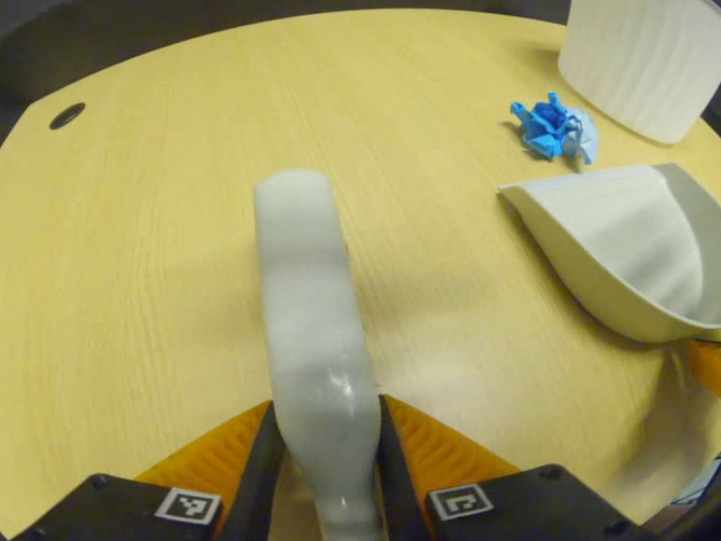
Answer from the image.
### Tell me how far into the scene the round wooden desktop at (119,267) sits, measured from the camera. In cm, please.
18.6 cm.

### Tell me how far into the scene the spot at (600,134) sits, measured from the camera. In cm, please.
26.2 cm.

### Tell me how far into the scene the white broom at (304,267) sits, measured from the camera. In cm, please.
13.4 cm.

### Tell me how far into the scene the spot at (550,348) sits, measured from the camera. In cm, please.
16.9 cm.

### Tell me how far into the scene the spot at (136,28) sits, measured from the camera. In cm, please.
31.4 cm.

